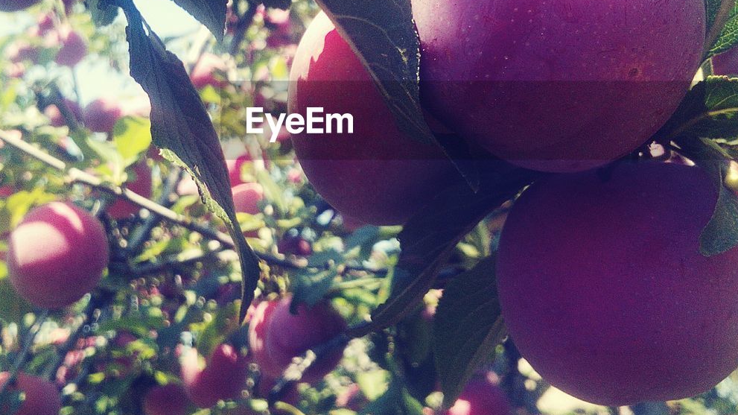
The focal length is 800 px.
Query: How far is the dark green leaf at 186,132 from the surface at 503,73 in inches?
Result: 2.2 in
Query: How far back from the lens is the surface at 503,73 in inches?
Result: 4.1 in
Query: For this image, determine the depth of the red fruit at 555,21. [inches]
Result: 4.1 in
